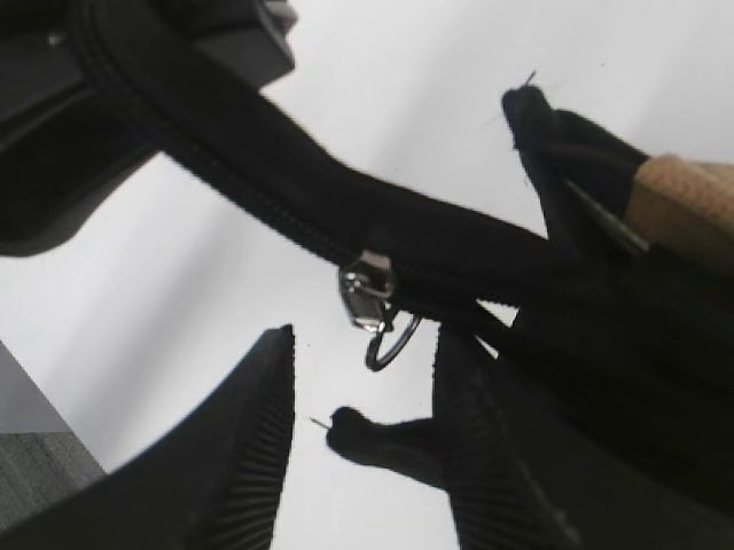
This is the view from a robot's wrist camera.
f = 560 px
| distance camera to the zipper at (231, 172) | 0.08 m |
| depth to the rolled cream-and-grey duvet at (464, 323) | rolled cream-and-grey duvet not found |
